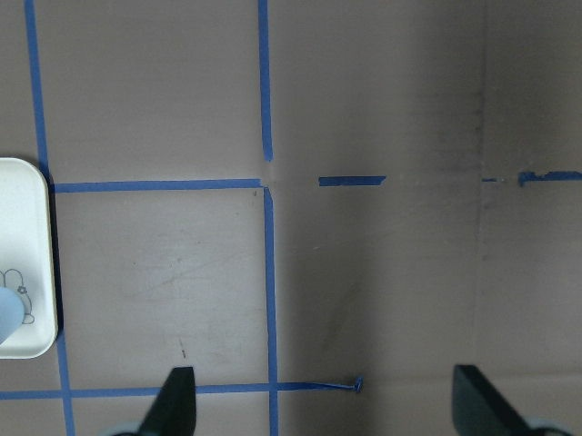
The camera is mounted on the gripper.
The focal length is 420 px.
lateral correction for the cup (centimetres)	31.4 to the left
